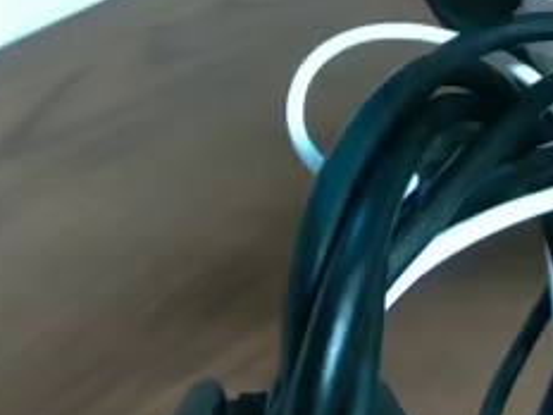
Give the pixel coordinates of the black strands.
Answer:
[337,294]

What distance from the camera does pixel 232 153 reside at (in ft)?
1.74

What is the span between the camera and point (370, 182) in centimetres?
9.4

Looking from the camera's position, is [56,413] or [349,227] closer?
[349,227]

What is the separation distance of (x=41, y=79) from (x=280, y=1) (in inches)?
8.53

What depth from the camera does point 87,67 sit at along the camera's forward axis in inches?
23.19

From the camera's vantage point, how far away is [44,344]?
42.1cm

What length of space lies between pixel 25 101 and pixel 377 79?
258 mm

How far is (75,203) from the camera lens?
1.612 feet

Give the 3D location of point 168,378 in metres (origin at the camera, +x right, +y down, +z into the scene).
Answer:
(-0.056, 0.087, 0.410)

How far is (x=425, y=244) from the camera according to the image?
0.329 ft

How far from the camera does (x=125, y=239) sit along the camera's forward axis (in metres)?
0.47

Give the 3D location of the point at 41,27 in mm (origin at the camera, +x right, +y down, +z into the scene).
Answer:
(-189, -146, 620)

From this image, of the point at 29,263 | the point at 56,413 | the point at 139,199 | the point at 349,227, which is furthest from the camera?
the point at 139,199

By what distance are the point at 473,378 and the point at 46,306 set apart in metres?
0.24

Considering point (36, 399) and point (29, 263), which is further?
point (29, 263)

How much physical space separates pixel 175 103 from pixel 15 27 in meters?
0.15

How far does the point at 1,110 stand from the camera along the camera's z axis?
55.0 centimetres
